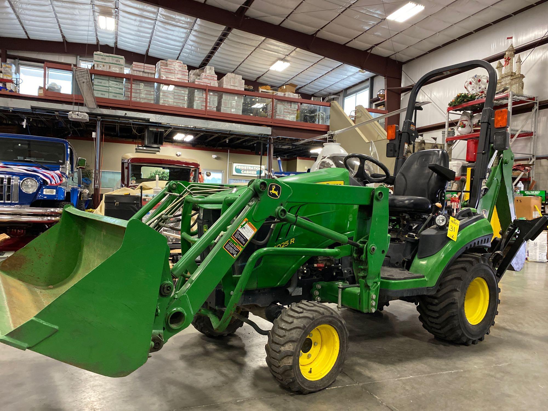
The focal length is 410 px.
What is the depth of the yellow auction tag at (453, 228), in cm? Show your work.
Opposite edges: (454, 218), (451, 239)
True size ≈ 16.0 cm
Apparent size = √((454 - 451)² + (239 - 218)²) = 21 px
Distance from the camera = focal length × true size / apparent size = 410 × 16.0 / 21 = 312.4 cm
